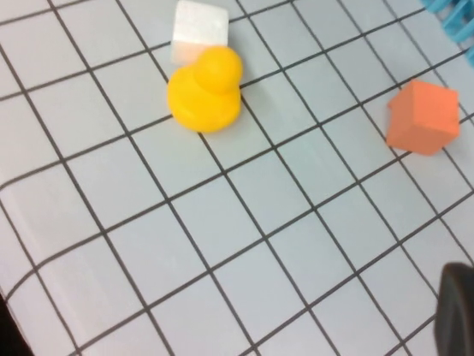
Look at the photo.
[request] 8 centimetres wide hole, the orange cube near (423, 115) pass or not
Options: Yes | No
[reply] Yes
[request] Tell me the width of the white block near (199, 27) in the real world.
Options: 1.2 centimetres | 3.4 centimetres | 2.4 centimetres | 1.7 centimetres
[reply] 3.4 centimetres
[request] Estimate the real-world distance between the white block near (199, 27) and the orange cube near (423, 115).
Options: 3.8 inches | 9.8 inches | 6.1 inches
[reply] 6.1 inches
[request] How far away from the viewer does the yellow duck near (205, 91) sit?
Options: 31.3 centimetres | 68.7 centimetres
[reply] 31.3 centimetres
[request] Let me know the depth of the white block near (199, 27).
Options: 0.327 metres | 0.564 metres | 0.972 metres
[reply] 0.327 metres
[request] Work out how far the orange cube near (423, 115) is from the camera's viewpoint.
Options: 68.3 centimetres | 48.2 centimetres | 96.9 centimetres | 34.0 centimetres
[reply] 34.0 centimetres
